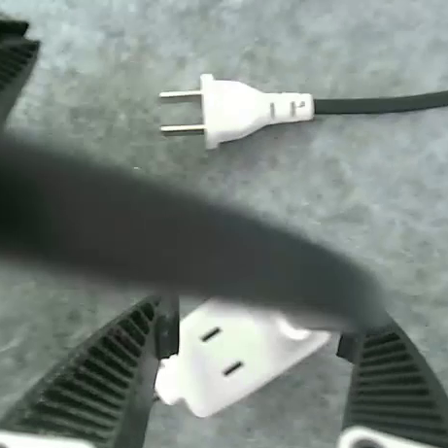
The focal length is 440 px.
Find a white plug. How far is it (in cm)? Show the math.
Location: (234, 109)
Opposite edges: (230, 140), (241, 83)
Size in pixels = sqrt((241 - 230)^2 + (140 - 83)^2) = 58 px
Real size ≈ 2.2 cm
Depth = focal length * real size / size in pixels = 440 * 2.2 / 58 = 16.7 cm
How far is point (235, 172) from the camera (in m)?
0.18
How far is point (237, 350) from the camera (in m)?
0.14
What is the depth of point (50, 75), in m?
0.19
